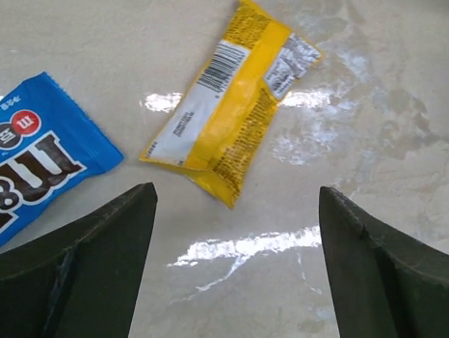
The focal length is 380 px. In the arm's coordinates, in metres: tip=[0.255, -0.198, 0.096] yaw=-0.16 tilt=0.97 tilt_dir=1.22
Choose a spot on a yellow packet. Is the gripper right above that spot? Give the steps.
Yellow packet: at (208, 142)
Spot straight below the gripper: (206, 187)
Gap right in the picture ≈ -0.002 m
Gap up in the picture ≈ 0.025 m
Picture right, in the arm's axes = (cos(yaw), sin(yaw)) = (cos(-0.16), sin(-0.16)) = (0.987, -0.159)
Picture up, in the arm's axes = (-sin(yaw), cos(yaw)) = (0.159, 0.987)
Move = gap right × picture right + gap up × picture up = -0.002 × (0.987, -0.159) + 0.025 × (0.159, 0.987) = (0.002, 0.025) m
Goal = tip + move = (0.255, -0.198) + (0.002, 0.025) = (0.257, -0.173) m
Length of the move = √(0.002² + 0.025²) = 0.025 m
Lined up (within 0.02 m)? 0.025 ≥ 0.02, so no
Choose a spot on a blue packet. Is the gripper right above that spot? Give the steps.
Blue packet: at (35, 145)
Spot straight below the gripper: (206, 187)
Gap right in the picture ≈ -0.090 m
Gap up in the picture ≈ 0.023 m
Picture right, in the arm's axes = (cos(yaw), sin(yaw)) = (cos(-0.16), sin(-0.16)) = (0.987, -0.159)
Picture up, in the arm's axes = (-sin(yaw), cos(yaw)) = (0.159, 0.987)
Move = gap right × picture right + gap up × picture up = -0.090 × (0.987, -0.159) + 0.023 × (0.159, 0.987) = (-0.085, 0.037) m
Goal = tip + move = (0.255, -0.198) + (-0.085, 0.037) = (0.170, -0.161) m
Length of the move = √((-0.085)² + 0.037²) = 0.093 m
Lined up (within 0.02 m)? 0.093 ≥ 0.02, so no
